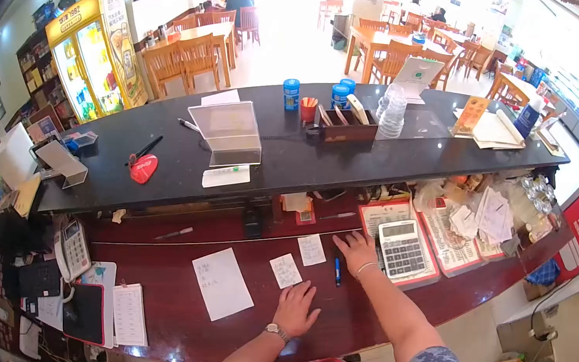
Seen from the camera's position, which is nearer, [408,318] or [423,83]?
[408,318]

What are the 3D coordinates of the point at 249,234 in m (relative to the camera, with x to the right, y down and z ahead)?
(-0.122, 0.156, 0.695)

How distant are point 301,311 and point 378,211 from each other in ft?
1.34

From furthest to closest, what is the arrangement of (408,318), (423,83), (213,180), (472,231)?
(423,83), (472,231), (213,180), (408,318)

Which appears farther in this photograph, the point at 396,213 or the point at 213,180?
the point at 396,213

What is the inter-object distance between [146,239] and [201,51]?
2328 mm

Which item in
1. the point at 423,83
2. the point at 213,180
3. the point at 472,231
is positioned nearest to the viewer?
the point at 213,180

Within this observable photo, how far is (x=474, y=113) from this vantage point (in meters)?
0.58

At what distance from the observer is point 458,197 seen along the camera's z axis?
2.416 ft

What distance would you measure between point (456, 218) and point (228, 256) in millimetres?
742

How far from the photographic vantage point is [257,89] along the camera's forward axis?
0.80 m

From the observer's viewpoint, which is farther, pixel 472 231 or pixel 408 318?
pixel 472 231

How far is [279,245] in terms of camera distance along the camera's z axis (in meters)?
0.68

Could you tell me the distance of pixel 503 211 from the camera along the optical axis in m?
0.63

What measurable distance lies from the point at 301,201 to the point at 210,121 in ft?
1.24

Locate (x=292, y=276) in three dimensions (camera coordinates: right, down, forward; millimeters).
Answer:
(4, 258, 615)

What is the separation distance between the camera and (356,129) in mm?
612

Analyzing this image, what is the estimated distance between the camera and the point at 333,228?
27.66 inches

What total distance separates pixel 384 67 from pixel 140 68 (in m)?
2.92

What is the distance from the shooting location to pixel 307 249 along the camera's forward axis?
66.4cm

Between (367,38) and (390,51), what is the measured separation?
46.8 centimetres

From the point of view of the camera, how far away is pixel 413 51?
2.03 meters

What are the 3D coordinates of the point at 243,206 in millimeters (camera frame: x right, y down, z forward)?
(-143, 76, 727)
